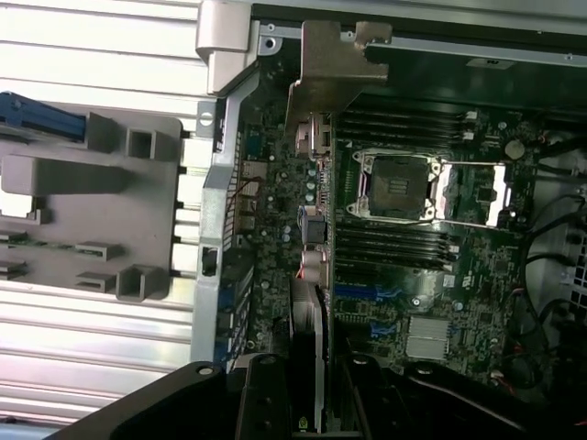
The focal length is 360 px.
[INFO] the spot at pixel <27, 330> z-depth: 43.2 centimeters
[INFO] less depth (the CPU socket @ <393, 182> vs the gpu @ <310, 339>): the gpu
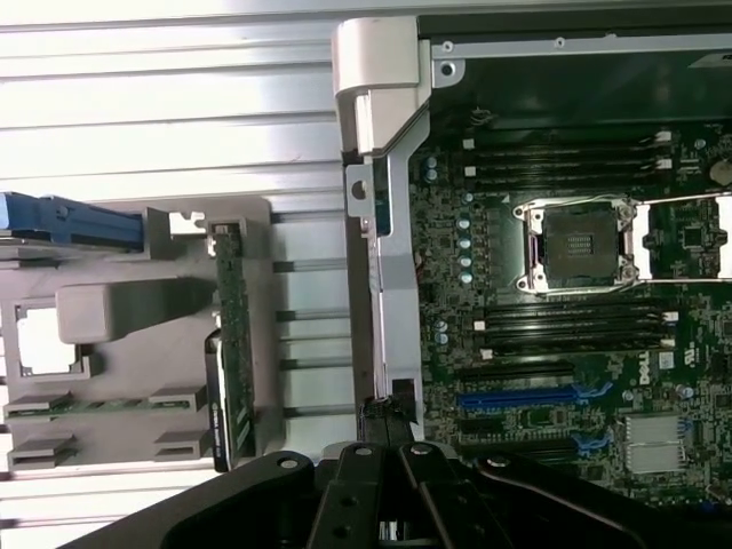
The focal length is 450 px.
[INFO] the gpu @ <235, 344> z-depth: 30.3 centimeters
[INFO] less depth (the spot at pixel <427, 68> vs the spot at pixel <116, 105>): the spot at pixel <427, 68>
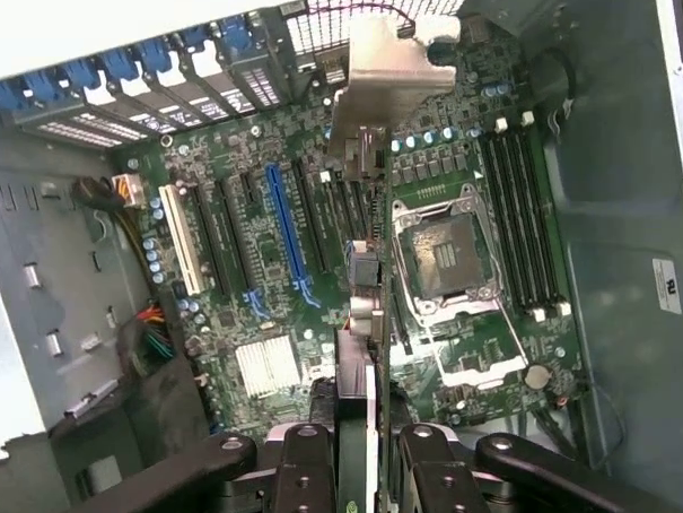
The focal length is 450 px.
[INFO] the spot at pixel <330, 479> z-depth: 8.4 centimeters
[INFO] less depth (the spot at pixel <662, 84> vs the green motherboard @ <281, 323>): the spot at pixel <662, 84>
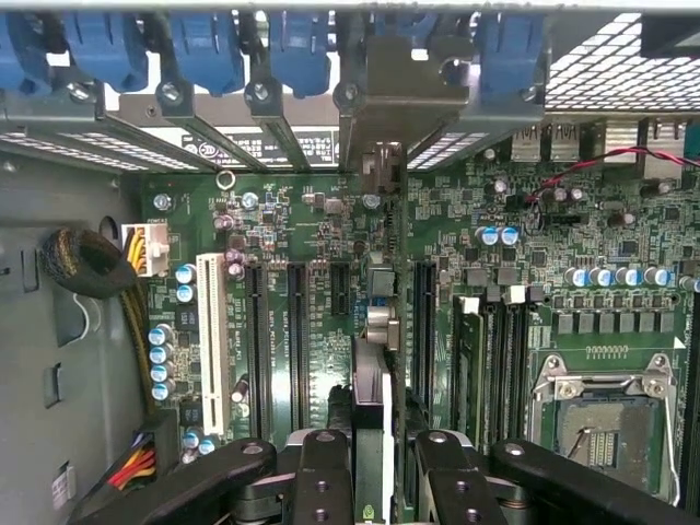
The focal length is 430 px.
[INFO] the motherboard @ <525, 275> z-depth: 21.3 centimeters
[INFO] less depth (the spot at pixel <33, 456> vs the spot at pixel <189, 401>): the spot at pixel <33, 456>
